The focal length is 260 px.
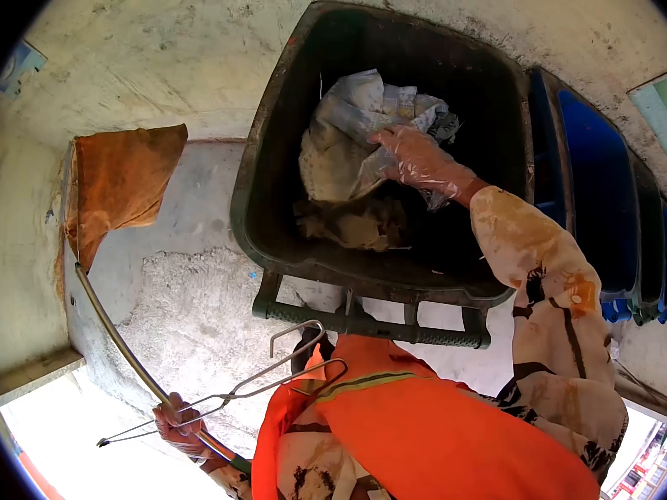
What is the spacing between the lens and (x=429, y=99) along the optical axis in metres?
0.63

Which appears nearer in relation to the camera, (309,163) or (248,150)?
(248,150)

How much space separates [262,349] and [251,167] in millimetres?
1277

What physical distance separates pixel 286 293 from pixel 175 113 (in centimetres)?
117.1

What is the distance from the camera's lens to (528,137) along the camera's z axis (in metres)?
0.40

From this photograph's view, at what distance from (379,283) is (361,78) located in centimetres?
56.3

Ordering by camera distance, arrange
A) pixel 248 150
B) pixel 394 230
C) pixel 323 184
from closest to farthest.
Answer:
pixel 248 150, pixel 323 184, pixel 394 230

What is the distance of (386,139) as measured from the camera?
0.37 metres

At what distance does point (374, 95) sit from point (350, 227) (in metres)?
0.40

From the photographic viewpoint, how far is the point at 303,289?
144.2 centimetres

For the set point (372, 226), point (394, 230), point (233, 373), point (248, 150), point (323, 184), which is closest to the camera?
point (248, 150)

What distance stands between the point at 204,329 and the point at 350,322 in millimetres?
1377

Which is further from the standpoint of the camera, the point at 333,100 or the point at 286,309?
the point at 333,100

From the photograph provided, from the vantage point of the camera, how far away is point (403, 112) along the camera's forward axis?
2.111 feet

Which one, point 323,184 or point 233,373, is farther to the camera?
point 233,373

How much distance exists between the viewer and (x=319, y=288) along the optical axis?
1429 millimetres

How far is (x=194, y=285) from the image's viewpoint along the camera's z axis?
1406mm

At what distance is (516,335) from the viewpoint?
0.26m

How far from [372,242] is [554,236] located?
591 millimetres

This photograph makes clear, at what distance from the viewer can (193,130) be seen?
3.930ft

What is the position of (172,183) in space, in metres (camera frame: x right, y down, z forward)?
(-1.035, -0.422, 1.372)

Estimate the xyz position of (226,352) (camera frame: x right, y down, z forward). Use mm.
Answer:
(-658, 617, 1379)

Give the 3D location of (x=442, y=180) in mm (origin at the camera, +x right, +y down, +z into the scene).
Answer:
(149, -97, 323)
